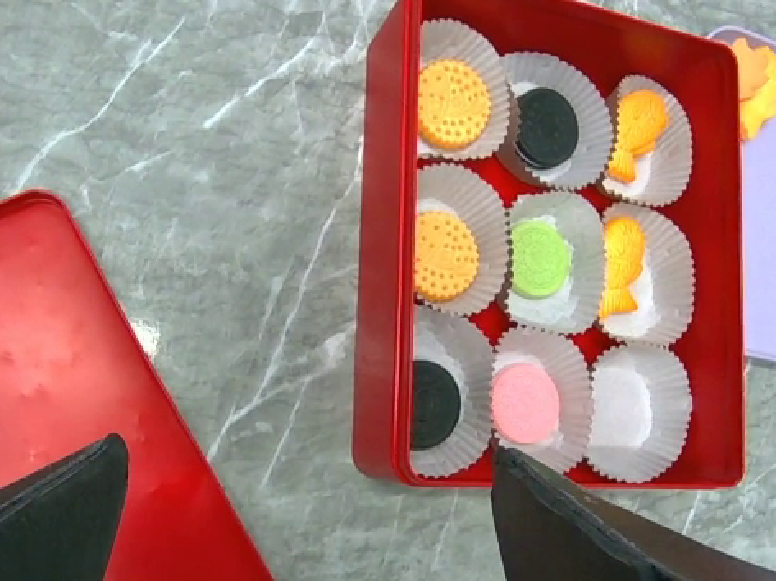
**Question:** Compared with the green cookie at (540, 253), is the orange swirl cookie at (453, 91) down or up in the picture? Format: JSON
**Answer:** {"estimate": "up"}

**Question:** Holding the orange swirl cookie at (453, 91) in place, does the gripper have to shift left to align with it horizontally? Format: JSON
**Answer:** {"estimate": false}

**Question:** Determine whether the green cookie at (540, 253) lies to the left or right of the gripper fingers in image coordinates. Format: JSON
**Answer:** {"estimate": "right"}

